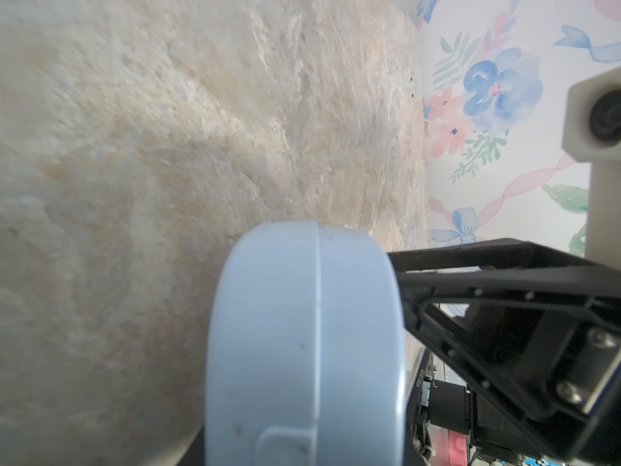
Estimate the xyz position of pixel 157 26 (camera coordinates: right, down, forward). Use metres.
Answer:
(-0.052, -0.065, 0.086)

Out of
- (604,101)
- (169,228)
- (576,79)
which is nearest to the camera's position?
(169,228)

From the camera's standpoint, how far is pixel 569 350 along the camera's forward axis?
9.9 cm

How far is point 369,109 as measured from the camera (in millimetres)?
261

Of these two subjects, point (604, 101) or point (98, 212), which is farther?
point (604, 101)

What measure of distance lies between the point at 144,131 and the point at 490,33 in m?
0.77

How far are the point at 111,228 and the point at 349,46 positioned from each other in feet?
0.75

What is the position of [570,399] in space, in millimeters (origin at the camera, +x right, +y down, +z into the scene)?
(92, 55, 95)

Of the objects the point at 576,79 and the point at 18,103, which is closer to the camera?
the point at 18,103

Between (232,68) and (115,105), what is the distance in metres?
0.06

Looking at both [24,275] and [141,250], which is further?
[141,250]

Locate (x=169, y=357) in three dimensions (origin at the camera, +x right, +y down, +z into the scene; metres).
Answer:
(-0.047, 0.039, 0.084)

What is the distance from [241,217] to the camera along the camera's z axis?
114 millimetres

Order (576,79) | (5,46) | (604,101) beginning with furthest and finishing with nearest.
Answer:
(576,79) → (604,101) → (5,46)

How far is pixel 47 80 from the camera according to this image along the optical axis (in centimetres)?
6.3

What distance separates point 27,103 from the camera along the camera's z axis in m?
0.06

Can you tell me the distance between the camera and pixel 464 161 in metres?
0.63

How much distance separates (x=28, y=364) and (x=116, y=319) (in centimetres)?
1.9

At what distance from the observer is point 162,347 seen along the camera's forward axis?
0.269ft

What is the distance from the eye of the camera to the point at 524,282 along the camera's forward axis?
0.310ft

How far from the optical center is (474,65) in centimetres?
60.3

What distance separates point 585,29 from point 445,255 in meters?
0.69

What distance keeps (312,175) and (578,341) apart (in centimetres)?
13.7
